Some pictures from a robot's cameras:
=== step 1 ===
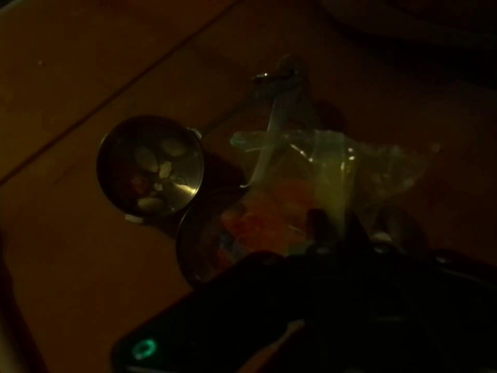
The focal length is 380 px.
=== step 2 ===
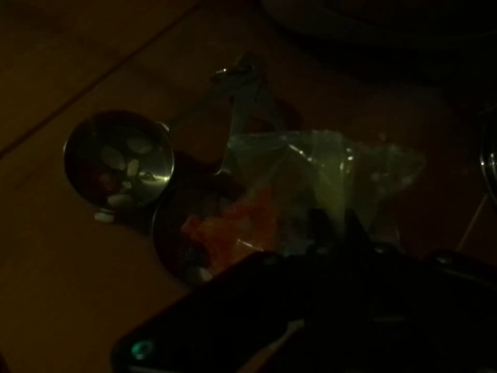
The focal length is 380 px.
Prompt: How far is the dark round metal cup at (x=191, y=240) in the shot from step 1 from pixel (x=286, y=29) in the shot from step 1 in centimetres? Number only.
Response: 17.1

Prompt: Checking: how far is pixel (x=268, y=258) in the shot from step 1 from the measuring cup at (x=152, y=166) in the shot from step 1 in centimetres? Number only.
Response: 15.0

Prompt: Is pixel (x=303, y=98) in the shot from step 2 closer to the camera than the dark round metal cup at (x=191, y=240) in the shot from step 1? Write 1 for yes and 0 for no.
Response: 0

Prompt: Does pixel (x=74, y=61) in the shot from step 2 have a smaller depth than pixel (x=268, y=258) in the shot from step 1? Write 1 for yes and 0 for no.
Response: 0

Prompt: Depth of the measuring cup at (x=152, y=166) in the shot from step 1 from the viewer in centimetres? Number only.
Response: 24.9

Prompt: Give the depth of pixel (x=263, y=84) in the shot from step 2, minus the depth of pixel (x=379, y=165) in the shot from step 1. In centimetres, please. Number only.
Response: 9.2

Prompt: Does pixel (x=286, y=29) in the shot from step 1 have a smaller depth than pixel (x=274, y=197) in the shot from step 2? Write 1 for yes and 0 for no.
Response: 0

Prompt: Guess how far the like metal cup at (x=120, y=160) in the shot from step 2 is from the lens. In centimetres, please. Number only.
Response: 25.0

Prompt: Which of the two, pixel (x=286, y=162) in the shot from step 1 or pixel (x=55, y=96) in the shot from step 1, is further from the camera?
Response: pixel (x=55, y=96) in the shot from step 1

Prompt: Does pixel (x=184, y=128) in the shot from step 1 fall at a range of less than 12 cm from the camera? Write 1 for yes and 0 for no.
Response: 0

